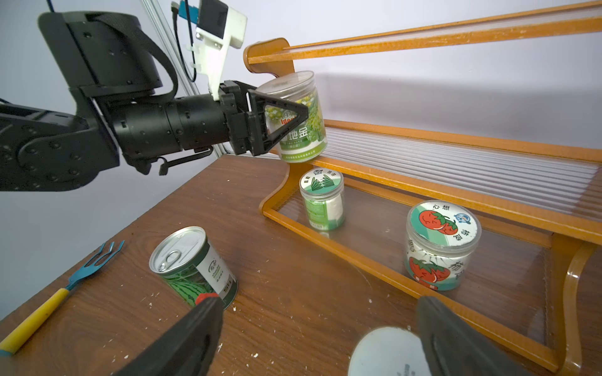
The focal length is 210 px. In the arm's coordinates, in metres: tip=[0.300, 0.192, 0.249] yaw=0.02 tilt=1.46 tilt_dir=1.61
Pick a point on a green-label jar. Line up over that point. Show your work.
Green-label jar: at (311, 136)
Where the gripper would land: below the picture
Offset right in the picture ≈ -0.001 m
Offset up in the picture ≈ 0.242 m
Picture right, in the arm's axes = (cos(yaw), sin(yaw)) = (cos(0.02), sin(0.02)) = (1.000, 0.020)
Picture up, in the arm's axes = (-sin(yaw), cos(yaw)) = (-0.020, 1.000)
Move = offset right × picture right + offset up × picture up = -0.001 × (1.000, 0.020) + 0.242 × (-0.020, 1.000) = (-0.006, 0.242) m
New position = tip + move = (0.300, 0.192) + (-0.006, 0.242) = (0.294, 0.434) m
Length of the move = √((-0.006)² + 0.242²) = 0.242 m
Lined up before moving (within 0.02 m)? 0.242 ≥ 0.02, so no
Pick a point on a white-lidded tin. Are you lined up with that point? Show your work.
White-lidded tin: at (384, 352)
Where the gripper would land: below the picture
Offset right in the picture ≈ 0.040 m
Offset up in the picture ≈ 0.031 m
Picture right, in the arm's axes = (cos(yaw), sin(yaw)) = (cos(0.02), sin(0.02)) = (1.000, 0.020)
Picture up, in the arm's axes = (-sin(yaw), cos(yaw)) = (-0.020, 1.000)
Move = offset right × picture right + offset up × picture up = 0.040 × (1.000, 0.020) + 0.031 × (-0.020, 1.000) = (0.039, 0.032) m
New position = tip + move = (0.300, 0.192) + (0.039, 0.032) = (0.339, 0.224) m
Length of the move = √(0.039² + 0.032²) = 0.050 m
Lined up (within 0.02 m)? 0.050 ≥ 0.02, so no
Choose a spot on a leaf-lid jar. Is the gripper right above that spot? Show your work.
Leaf-lid jar: at (321, 201)
Where the gripper would land: below the picture
Offset right in the picture ≈ -0.006 m
Offset up in the picture ≈ 0.250 m
Picture right, in the arm's axes = (cos(yaw), sin(yaw)) = (cos(0.02), sin(0.02)) = (1.000, 0.020)
Picture up, in the arm's axes = (-sin(yaw), cos(yaw)) = (-0.020, 1.000)
Move = offset right × picture right + offset up × picture up = -0.006 × (1.000, 0.020) + 0.250 × (-0.020, 1.000) = (-0.011, 0.250) m
New position = tip + move = (0.300, 0.192) + (-0.011, 0.250) = (0.289, 0.442) m
Length of the move = √((-0.011)² + 0.250²) = 0.250 m
Lined up (within 0.02 m)? 0.250 ≥ 0.02, so no
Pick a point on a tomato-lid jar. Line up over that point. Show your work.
Tomato-lid jar: at (440, 248)
Where the gripper would land: below the picture
Offset right in the picture ≈ 0.132 m
Offset up in the picture ≈ 0.124 m
Picture right, in the arm's axes = (cos(yaw), sin(yaw)) = (cos(0.02), sin(0.02)) = (1.000, 0.020)
Picture up, in the arm's axes = (-sin(yaw), cos(yaw)) = (-0.020, 1.000)
Move = offset right × picture right + offset up × picture up = 0.132 × (1.000, 0.020) + 0.124 × (-0.020, 1.000) = (0.130, 0.127) m
New position = tip + move = (0.300, 0.192) + (0.130, 0.127) = (0.430, 0.319) m
Length of the move = √(0.130² + 0.127²) = 0.182 m
Lined up before moving (within 0.02 m)? 0.182 ≥ 0.02, so no
